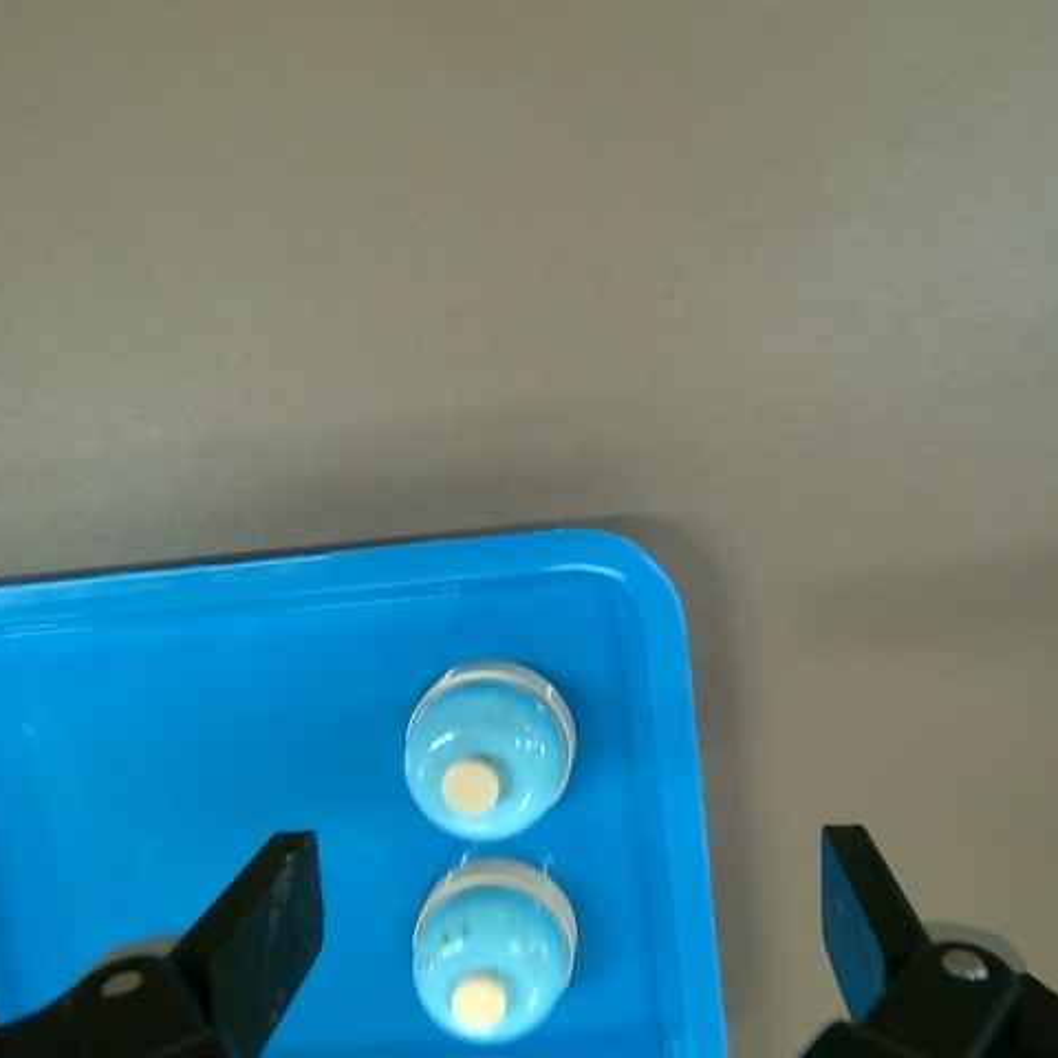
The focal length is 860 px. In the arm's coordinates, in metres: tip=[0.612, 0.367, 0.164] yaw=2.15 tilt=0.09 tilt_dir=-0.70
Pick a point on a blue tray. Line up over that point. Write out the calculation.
Blue tray: at (124, 728)
Going straight down, the gripper lands at: (629, 631)
Error right in the picture ≈ -0.205 m
Error up in the picture ≈ -0.041 m
Picture right, in the arm's axes = (cos(yaw), sin(yaw)) = (cos(2.15), sin(2.15)) = (-0.547, 0.837)
Picture up, in the arm's axes = (-sin(yaw), cos(yaw)) = (-0.837, -0.547)
Move = error right · picture right + error up · picture up = -0.205 · (-0.547, 0.837) + (-0.041) · (-0.837, -0.547) = (0.146, -0.149) m
Target = tip + move = (0.612, 0.367) + (0.146, -0.149) = (0.758, 0.218) m
Distance to move = √(0.146² + (-0.149)²) = 0.209 m
Lined up before moving (within 0.02 m)? 0.209 ≥ 0.02, so no
